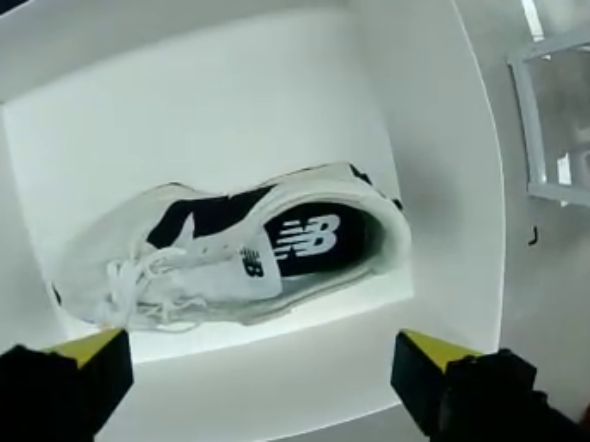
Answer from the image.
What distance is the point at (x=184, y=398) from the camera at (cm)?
26.2 cm
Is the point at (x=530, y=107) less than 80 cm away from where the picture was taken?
no
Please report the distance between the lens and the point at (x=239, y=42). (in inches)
11.4 in
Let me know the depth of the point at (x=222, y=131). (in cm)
30.1 cm
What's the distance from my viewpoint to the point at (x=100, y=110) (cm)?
28.3 cm
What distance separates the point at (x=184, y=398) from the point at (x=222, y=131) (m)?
0.229 m
